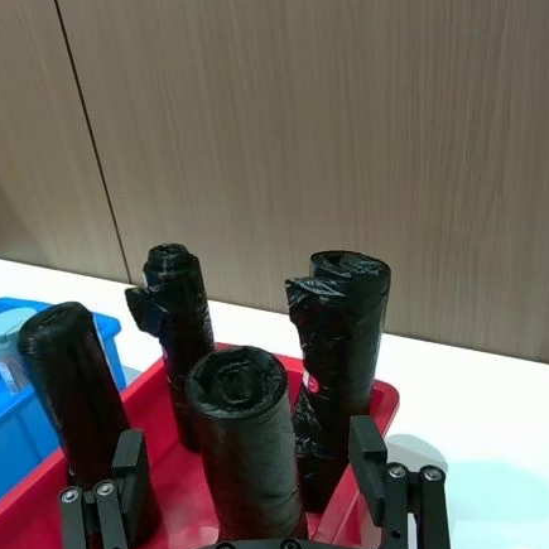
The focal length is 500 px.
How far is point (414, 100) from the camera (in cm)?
38.8
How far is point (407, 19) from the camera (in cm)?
36.5
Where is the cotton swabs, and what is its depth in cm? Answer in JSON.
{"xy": [3, 345], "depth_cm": 43.2}
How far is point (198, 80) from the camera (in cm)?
48.5
